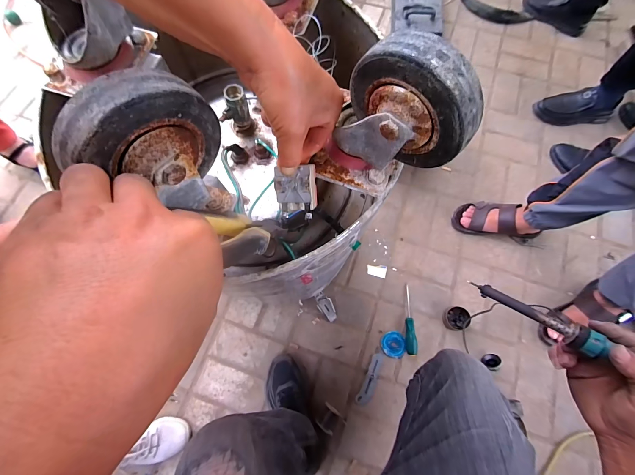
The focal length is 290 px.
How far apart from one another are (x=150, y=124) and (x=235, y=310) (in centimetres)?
72.1

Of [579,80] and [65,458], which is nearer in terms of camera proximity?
[65,458]

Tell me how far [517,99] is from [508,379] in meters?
0.961

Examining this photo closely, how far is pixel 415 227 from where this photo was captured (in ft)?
2.982

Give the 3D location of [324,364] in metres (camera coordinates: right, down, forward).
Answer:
(0.020, 0.346, 0.778)

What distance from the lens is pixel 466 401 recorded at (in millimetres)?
513

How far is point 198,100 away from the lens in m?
0.179

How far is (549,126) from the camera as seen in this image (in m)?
1.024

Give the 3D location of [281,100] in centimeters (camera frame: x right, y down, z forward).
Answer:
(-2.5, -9.5, 19.8)

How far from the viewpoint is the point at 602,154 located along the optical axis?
60.4cm

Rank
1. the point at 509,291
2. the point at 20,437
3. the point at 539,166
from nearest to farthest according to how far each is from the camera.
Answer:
the point at 20,437 → the point at 509,291 → the point at 539,166

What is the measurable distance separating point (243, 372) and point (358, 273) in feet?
1.385

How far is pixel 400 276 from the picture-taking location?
0.850 meters

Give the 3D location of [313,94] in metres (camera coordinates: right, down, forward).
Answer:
(-0.003, -0.105, 0.210)

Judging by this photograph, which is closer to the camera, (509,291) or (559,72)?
(509,291)

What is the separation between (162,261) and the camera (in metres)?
0.120

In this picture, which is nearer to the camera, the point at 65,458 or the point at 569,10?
the point at 65,458

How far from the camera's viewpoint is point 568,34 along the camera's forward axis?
114.1 centimetres

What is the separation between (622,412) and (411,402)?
0.318 m

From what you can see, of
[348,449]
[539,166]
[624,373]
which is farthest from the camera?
[539,166]

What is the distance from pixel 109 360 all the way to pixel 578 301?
40.55 inches

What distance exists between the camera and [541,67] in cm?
109.6

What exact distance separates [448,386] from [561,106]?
981mm
